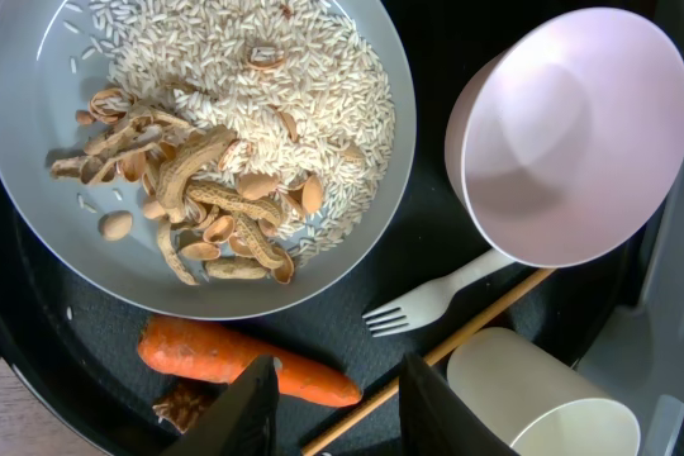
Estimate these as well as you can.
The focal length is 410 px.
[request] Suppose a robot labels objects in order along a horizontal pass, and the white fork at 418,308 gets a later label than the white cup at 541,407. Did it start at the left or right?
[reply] Right.
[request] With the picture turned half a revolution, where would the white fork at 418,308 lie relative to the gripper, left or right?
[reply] Left.
